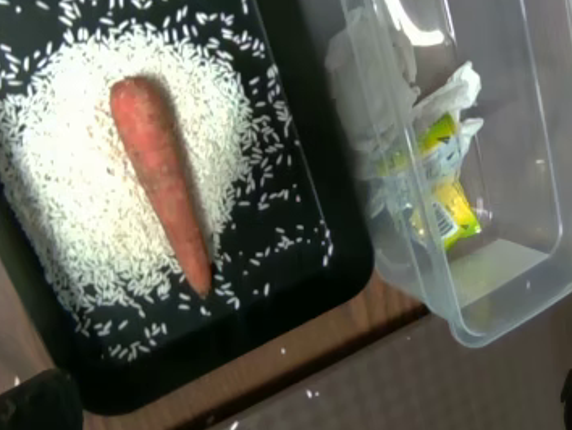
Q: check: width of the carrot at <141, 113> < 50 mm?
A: Yes
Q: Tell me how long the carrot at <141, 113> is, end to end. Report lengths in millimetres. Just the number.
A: 125
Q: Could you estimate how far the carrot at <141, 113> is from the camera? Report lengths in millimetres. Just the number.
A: 271
